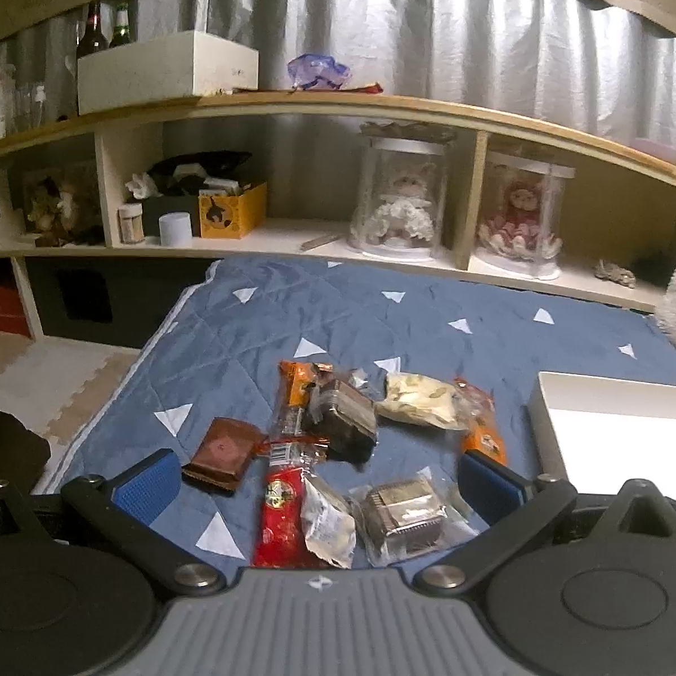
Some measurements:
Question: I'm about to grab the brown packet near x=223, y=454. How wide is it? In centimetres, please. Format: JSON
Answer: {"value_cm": 5}

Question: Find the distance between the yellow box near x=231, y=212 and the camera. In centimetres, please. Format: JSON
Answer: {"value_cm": 78}

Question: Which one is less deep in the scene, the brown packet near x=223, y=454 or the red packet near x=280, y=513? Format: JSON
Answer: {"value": "red packet"}

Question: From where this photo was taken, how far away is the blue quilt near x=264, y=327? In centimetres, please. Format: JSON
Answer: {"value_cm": 54}

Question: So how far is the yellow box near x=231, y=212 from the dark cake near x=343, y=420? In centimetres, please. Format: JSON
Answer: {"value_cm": 57}

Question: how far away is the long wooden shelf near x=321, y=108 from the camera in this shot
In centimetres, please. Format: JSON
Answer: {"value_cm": 59}

